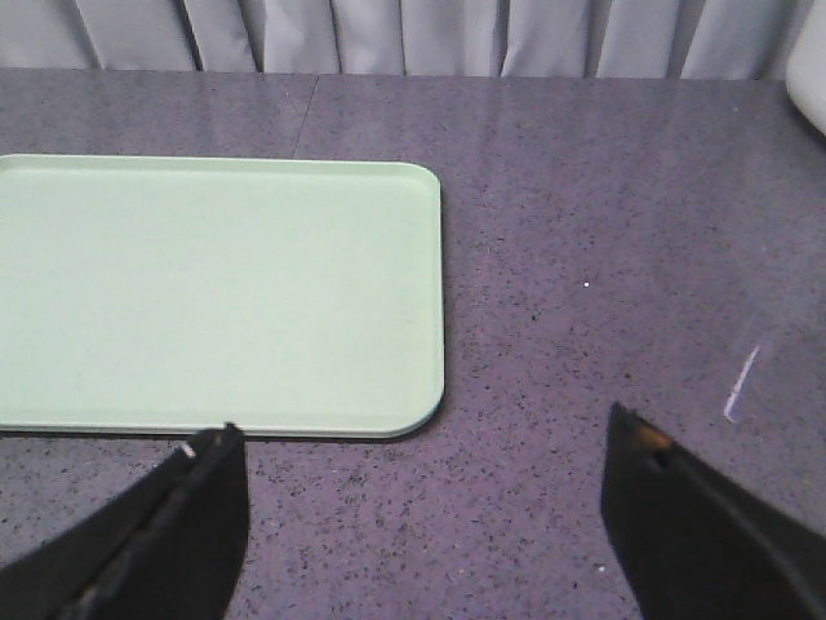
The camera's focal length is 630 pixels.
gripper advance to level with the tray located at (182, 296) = 0.292 m.
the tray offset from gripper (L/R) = 0.153 m left.
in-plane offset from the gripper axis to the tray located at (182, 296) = 0.153 m left and 0.076 m down.
